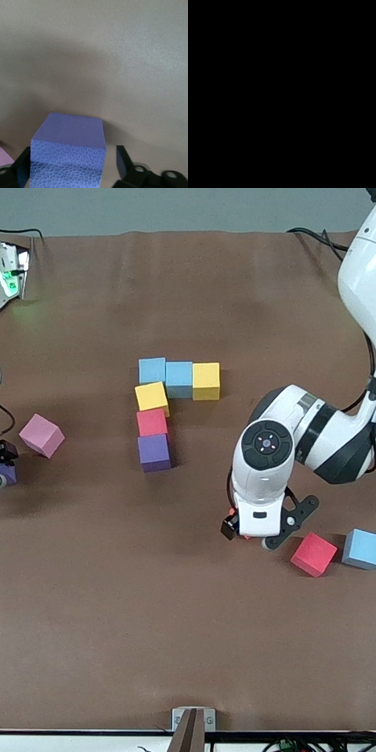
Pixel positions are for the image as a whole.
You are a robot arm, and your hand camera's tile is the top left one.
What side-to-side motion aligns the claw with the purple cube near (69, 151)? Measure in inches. Left 0.1 inches.
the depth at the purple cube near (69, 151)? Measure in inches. 4.8 inches.
